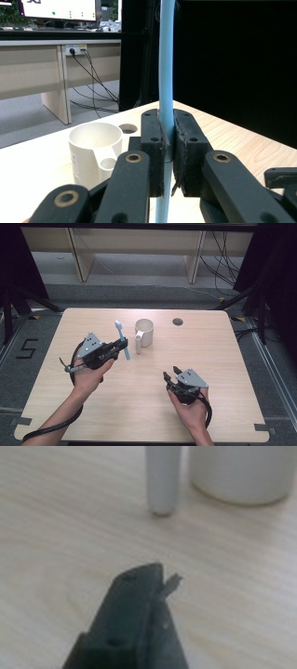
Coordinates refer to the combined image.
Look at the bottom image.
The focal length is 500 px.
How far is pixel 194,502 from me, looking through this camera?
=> From the look of it, pixel 194,502 is 30.8cm from the camera.
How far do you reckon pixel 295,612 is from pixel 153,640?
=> The actual distance between pixel 295,612 and pixel 153,640 is close to 16.6cm.
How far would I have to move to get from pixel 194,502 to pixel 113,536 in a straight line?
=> Going straight from pixel 194,502 to pixel 113,536 covers 6.0cm.
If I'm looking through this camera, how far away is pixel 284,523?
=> From the look of it, pixel 284,523 is 29.2cm from the camera.
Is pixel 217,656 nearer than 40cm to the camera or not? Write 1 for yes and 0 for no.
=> 1
